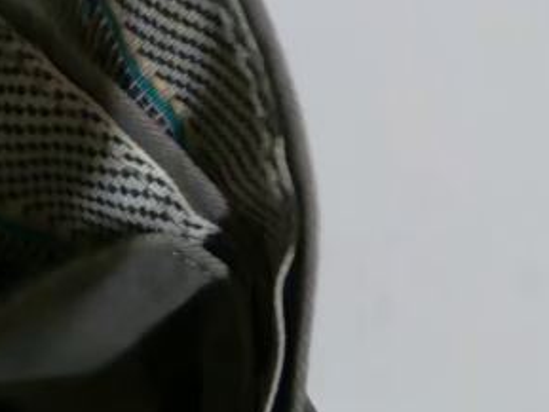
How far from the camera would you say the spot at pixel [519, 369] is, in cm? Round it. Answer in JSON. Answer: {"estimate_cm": 28}
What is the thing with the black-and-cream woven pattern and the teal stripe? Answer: It looks like a fabric item, perhaps a bag, with dark grey trim along its edge.
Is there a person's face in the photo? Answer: No, there isn't.
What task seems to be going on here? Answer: It's hard to tell from this view, but the camera is very close to a patterned fabric item, perhaps to handle it.
